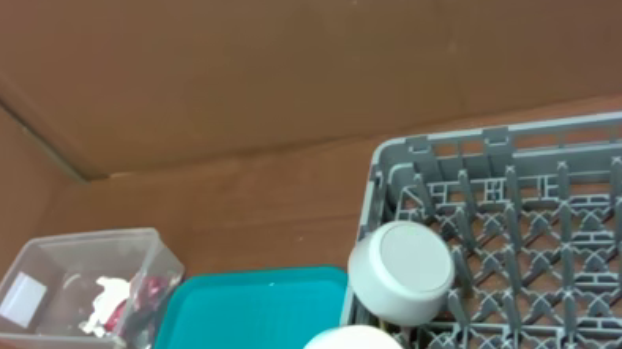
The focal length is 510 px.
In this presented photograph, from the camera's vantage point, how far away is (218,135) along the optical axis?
3.068 ft

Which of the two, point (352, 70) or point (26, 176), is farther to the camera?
point (26, 176)

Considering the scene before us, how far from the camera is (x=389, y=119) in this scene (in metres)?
0.825

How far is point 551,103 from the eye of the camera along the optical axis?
2.419 feet

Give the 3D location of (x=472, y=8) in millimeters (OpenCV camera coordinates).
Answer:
(197, -201, 649)

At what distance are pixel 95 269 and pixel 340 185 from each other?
0.468m

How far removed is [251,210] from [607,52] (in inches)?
21.25

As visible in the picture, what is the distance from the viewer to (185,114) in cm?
91.2

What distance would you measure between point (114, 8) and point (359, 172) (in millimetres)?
438

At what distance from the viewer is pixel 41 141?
1.077m

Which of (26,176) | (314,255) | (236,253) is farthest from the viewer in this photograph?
(26,176)

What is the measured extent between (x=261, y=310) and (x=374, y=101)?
357 mm

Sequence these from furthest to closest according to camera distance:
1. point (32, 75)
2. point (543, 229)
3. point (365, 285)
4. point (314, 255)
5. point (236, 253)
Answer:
point (32, 75), point (236, 253), point (314, 255), point (543, 229), point (365, 285)

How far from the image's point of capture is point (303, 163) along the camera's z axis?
864 millimetres

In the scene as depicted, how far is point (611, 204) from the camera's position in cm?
59.3

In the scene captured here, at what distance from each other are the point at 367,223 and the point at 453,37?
0.274 meters

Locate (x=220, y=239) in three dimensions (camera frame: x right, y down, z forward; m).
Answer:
(-0.149, 0.107, 0.829)

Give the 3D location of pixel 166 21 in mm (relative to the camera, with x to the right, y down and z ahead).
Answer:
(-212, -223, 759)

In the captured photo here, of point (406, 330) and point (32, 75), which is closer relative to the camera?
point (406, 330)

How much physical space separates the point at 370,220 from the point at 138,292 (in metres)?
0.344

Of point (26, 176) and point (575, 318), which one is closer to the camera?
point (575, 318)

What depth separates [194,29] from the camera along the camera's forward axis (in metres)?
0.758

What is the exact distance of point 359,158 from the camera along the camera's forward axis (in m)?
0.821
